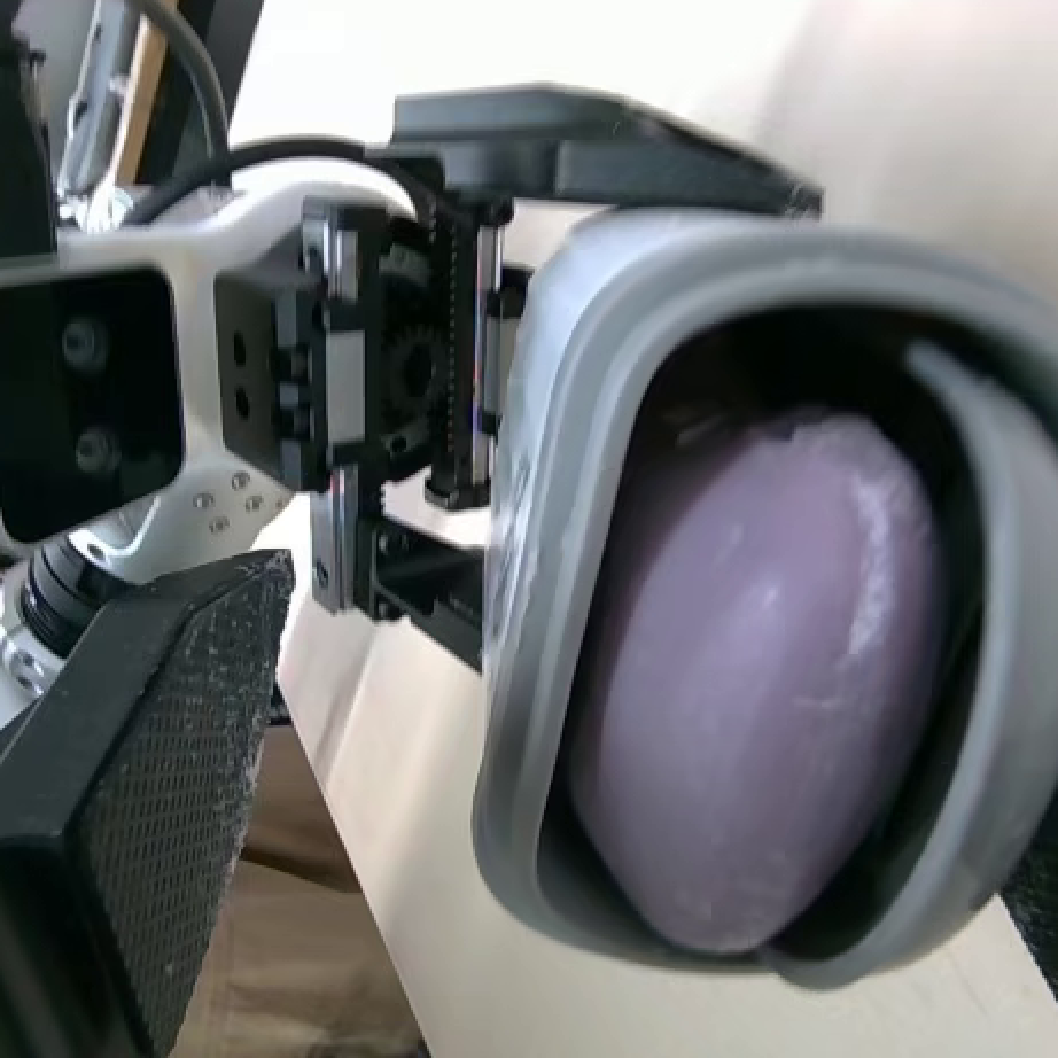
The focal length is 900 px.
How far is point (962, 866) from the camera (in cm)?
6.5
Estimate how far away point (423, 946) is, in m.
0.27
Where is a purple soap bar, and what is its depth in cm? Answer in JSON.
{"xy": [767, 671], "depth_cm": 5.8}
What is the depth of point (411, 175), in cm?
15.1
